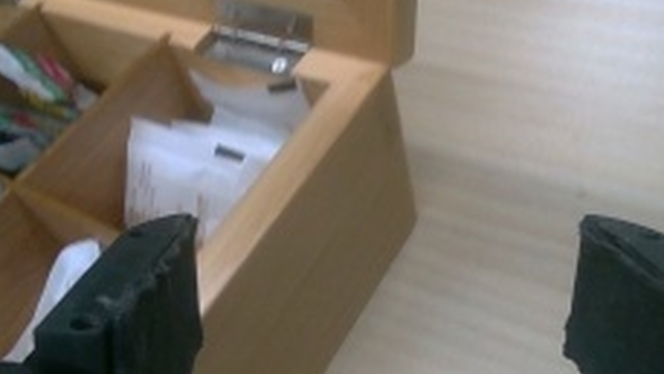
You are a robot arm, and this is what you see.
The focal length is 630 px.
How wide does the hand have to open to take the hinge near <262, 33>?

19 mm.

